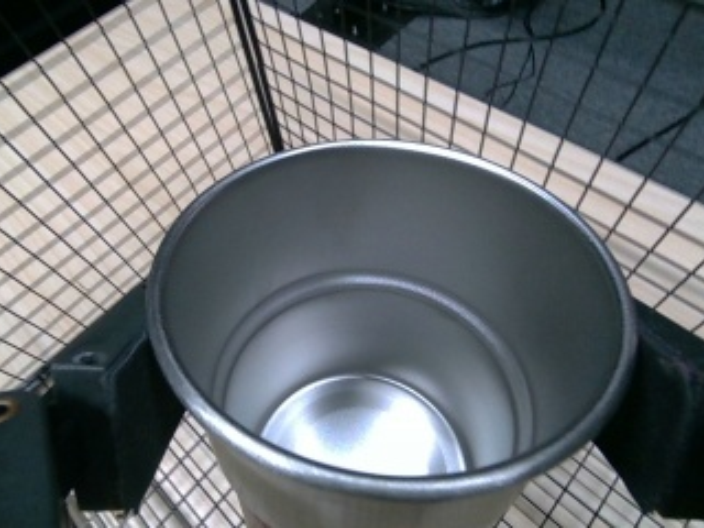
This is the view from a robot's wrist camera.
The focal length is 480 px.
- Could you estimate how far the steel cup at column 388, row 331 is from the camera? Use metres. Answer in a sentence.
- The camera sees the steel cup at column 388, row 331 at a depth of 0.136 metres.
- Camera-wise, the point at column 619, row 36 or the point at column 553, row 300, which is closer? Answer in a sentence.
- When the point at column 619, row 36 and the point at column 553, row 300 are compared by distance to the camera, the closer is the point at column 553, row 300.
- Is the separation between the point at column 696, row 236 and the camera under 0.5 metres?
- yes
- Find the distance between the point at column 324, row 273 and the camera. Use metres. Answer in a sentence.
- In camera coordinates, the point at column 324, row 273 has a depth of 0.125 metres.
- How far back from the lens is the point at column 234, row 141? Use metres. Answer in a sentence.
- Along the camera's viewing axis, the point at column 234, row 141 is 0.319 metres out.
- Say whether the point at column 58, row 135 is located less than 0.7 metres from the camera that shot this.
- yes
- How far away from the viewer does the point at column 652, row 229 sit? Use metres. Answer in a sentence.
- From where the picture was taken, the point at column 652, row 229 is about 0.262 metres away.
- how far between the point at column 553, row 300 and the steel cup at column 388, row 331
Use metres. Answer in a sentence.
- From the point at column 553, row 300 to the steel cup at column 388, row 331 it is 0.052 metres.
